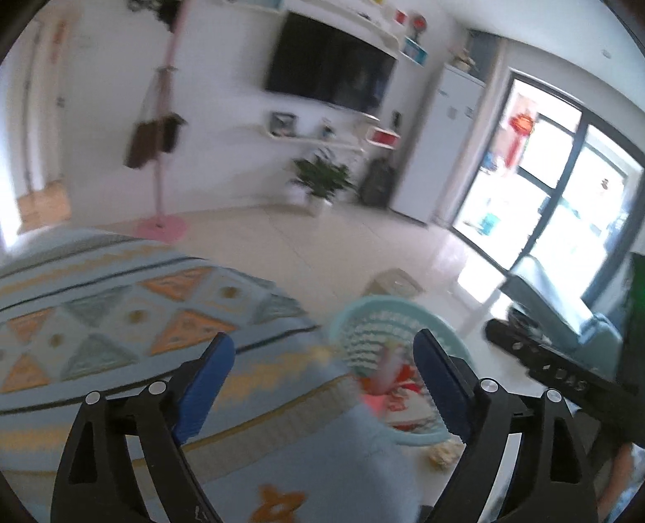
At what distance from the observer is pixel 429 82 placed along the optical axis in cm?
198.9

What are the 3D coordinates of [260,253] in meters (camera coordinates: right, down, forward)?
(-0.372, -0.047, 1.494)

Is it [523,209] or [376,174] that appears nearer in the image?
[376,174]

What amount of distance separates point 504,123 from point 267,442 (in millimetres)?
4413

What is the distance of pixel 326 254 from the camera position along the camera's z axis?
5.483ft

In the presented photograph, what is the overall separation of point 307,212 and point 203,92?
4.102ft

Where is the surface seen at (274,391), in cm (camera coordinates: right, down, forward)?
(-3.7, 9.9, 17.5)

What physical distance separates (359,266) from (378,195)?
116.2 cm

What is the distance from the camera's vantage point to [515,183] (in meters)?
2.959

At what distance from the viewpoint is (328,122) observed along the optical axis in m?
1.811

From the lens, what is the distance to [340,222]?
2102 mm

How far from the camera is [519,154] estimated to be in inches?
109.59

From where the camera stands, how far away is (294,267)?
1486 mm

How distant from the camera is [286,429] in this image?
153mm

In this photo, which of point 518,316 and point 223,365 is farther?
point 518,316

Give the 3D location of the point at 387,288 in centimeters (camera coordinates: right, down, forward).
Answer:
(28.8, 12.1, 111.2)

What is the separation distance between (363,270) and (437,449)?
4.252 feet

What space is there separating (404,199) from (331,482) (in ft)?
8.681

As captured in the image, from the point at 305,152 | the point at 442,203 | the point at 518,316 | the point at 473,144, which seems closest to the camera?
the point at 518,316

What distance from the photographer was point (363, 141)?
2112 mm

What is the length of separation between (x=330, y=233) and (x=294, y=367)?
5.708ft

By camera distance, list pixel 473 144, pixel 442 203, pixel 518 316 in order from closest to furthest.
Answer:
pixel 518 316, pixel 473 144, pixel 442 203

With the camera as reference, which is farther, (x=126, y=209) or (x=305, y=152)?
(x=305, y=152)
